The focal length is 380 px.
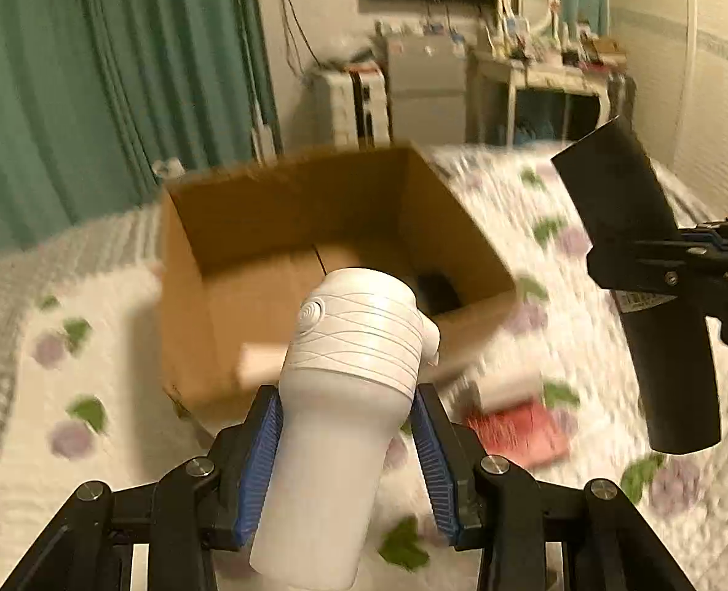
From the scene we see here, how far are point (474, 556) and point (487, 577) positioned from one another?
173 millimetres

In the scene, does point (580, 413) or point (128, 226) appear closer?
point (580, 413)

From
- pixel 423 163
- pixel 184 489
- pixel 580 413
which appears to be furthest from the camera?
pixel 423 163

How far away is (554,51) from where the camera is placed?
160.7 centimetres

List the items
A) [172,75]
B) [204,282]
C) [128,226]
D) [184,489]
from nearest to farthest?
[184,489]
[204,282]
[128,226]
[172,75]

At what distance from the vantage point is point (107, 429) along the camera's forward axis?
246 millimetres

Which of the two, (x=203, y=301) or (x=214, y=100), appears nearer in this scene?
(x=203, y=301)

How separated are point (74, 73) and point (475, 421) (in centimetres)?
205.2

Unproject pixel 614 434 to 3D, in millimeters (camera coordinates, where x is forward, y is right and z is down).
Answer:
(226, 191, 104)

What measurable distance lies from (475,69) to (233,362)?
2137 mm

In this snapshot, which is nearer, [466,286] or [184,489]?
[184,489]

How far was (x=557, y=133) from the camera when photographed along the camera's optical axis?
2.126 m

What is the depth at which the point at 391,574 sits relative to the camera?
179mm

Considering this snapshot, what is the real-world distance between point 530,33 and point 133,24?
2.216 metres

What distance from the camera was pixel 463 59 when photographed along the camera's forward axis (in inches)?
60.42

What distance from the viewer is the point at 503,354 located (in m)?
0.310

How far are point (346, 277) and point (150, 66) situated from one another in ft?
7.176

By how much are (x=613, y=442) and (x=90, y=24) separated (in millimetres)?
2416

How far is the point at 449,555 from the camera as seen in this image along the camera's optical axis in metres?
0.184

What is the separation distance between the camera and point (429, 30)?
147.0 cm

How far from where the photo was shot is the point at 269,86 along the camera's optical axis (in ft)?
5.847

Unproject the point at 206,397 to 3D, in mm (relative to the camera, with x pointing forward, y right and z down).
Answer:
(174, -78, 51)

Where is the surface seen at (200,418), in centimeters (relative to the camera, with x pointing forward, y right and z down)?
(18.8, -9.0, 6.8)
